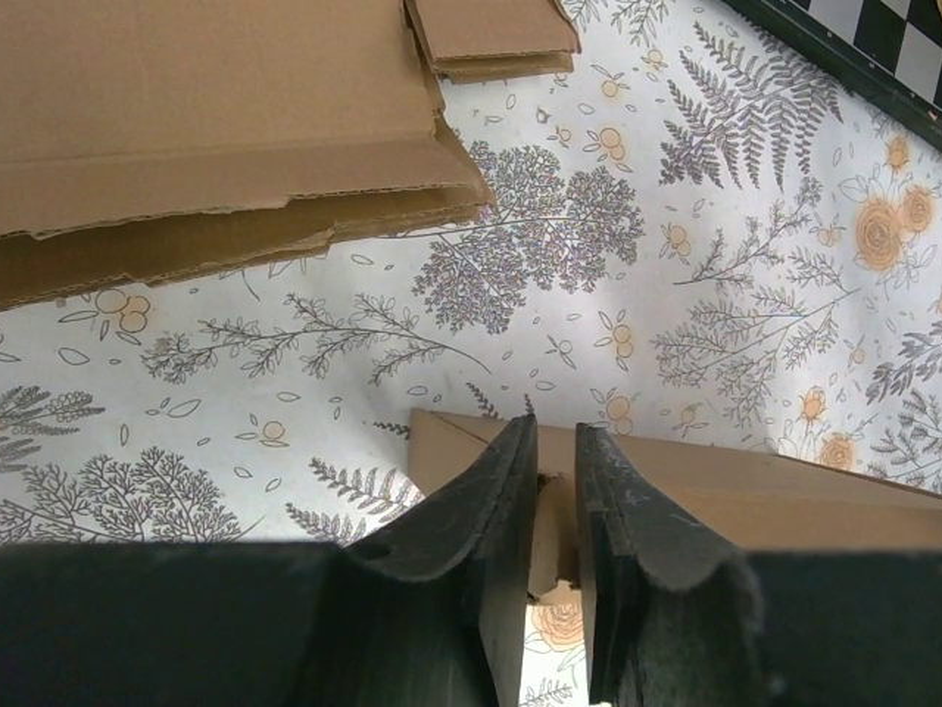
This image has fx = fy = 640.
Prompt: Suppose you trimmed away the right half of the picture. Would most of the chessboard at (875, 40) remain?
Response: No

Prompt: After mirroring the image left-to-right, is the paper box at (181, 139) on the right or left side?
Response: Right

